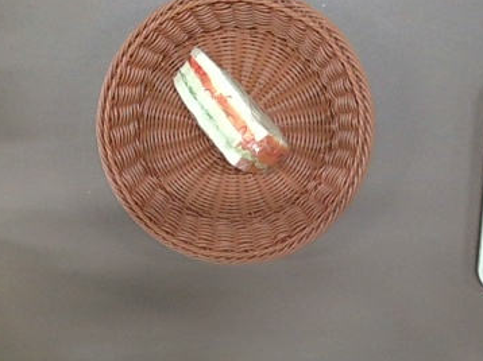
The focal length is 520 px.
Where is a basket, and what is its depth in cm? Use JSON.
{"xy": [154, 186], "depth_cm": 60.9}
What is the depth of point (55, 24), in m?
0.586
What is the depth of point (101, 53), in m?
0.592
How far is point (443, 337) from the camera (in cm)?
66.6
